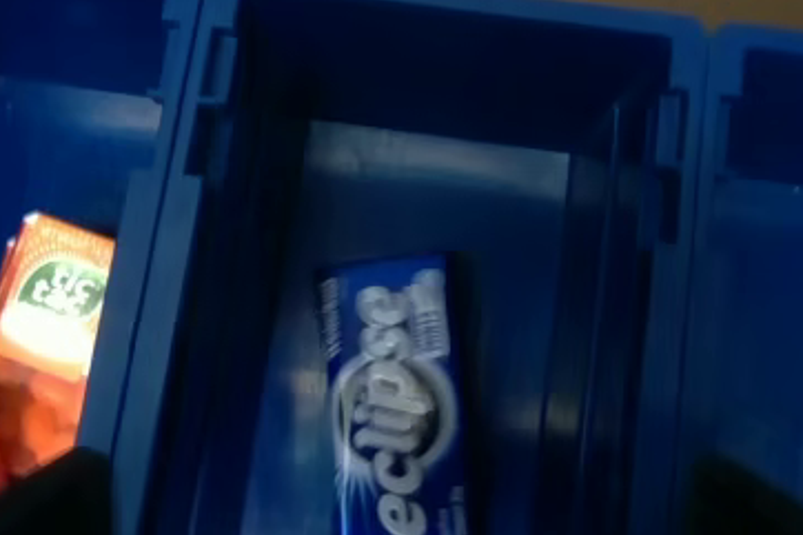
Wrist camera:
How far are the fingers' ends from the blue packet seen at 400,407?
about 9 centimeters
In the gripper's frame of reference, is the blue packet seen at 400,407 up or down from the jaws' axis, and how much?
5 centimeters down
